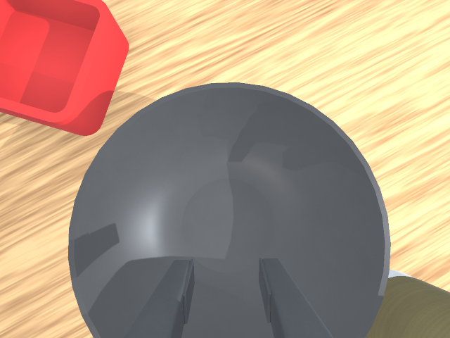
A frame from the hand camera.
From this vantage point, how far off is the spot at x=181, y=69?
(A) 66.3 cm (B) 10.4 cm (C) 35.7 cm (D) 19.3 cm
D
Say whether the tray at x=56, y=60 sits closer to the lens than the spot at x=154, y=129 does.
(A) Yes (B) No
B
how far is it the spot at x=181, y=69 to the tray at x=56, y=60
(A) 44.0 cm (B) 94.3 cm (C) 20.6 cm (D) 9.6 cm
D
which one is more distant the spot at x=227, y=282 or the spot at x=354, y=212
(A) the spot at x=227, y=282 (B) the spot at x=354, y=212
A
